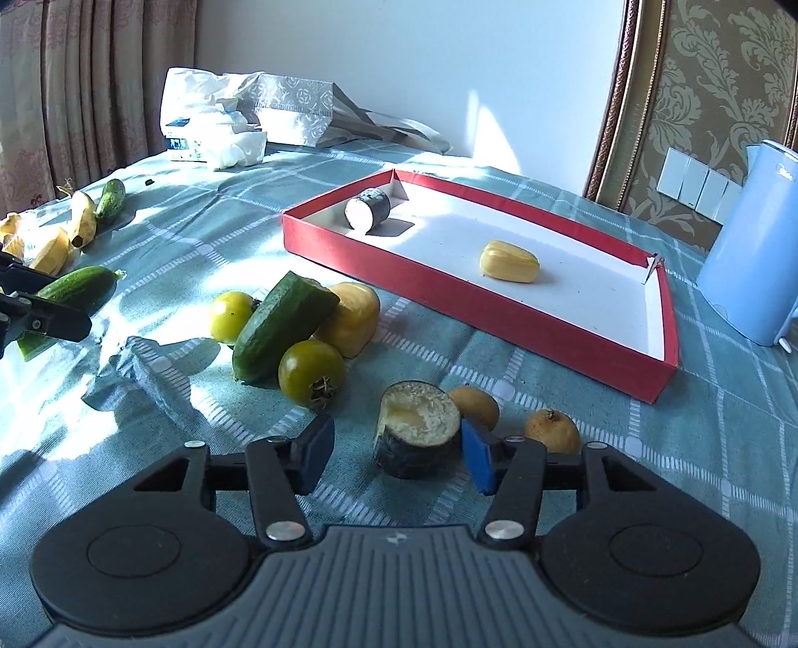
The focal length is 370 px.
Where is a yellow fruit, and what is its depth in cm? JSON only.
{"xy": [505, 261], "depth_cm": 28.4}
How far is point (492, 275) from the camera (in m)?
0.295
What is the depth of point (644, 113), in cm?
45.3
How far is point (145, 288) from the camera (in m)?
0.246
